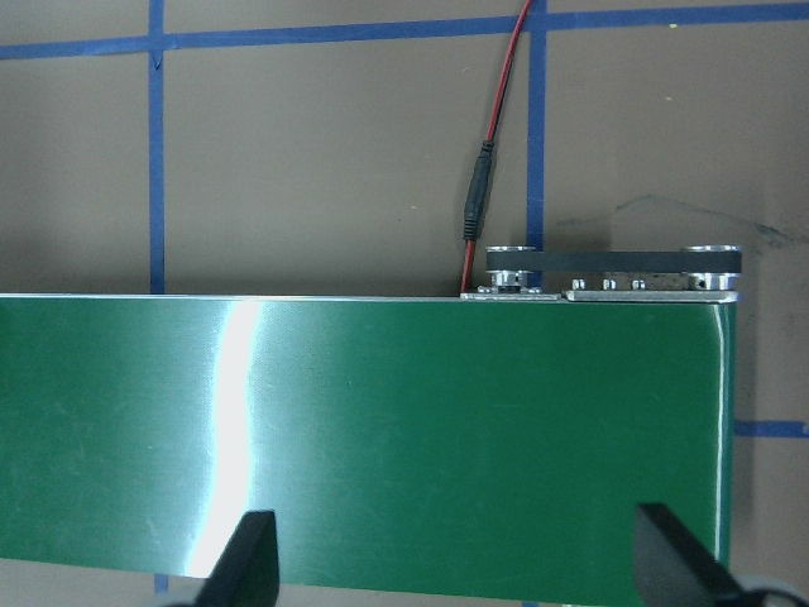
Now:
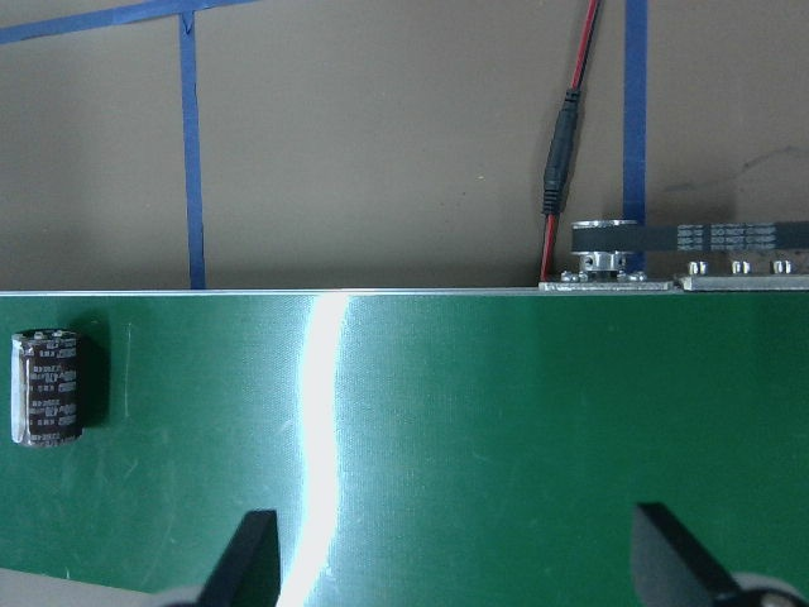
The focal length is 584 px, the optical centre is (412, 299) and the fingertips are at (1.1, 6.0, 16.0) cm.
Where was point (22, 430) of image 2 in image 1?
out of view
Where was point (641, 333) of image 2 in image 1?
[537, 333]
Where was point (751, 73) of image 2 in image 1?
[622, 137]
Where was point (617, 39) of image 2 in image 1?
[522, 105]
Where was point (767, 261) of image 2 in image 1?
[629, 280]
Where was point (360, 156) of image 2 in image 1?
[311, 184]
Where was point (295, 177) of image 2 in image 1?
[252, 199]
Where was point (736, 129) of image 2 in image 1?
[611, 179]
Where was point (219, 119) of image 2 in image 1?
[183, 145]
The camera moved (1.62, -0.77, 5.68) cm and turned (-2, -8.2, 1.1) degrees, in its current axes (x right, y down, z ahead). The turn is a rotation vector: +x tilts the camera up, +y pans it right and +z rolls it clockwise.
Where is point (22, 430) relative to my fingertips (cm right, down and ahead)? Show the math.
Match in image 1: out of view, so can't triangulate
Depth by eye ≈ 27.9 cm
Right of the camera = (x − centre x) × depth ÷ focal length = (22 − 412) × 27.9 ÷ 584 = -18.6 cm
Down from the camera = (y − centre y) × depth ÷ focal length = (430 − 299) × 27.9 ÷ 584 = 6.3 cm
Offset = (right, down, depth) − fingertips = (-18.6, 6.3, 27.9) − (1.1, 6.0, 16.0) = (-19.7, 0.3, 11.9) cm
Between the fingers? no
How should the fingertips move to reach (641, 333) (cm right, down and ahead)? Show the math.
Match in image 1: (537, 333)
Lens distortion: small
With the camera's turn undone = (537, 333) rotated by (2, 8.2, -1.1) degrees = (628, 310)
Disparity in y = 310 − 333 = -23 px
Pixels from centre = 310 − 299 = 11 px
Depth = (focal length × move down − pixels from centre × move ahead) ÷ disparity = (584 × (-0.77) − 11 × 5.68) ÷ (-23) = (-449.68 − 62.48) ÷ (-23) = -512.16 ÷ (-23) = 22.3 cm
Right of the camera = (x − centre x) × depth ÷ focal length = (641 − 412) × 22.3 ÷ 584 = 8.7 cm
Down from the camera = (y − centre y) × depth ÷ focal length = (333 − 299) × 22.3 ÷ 584 = 1.3 cm
Offset = (right, down, depth) − fingertips = (8.7, 1.3, 22.3) − (1.1, 6.0, 16.0) = (7.6, -4.7, 6.3) cm
Between the fingers? no
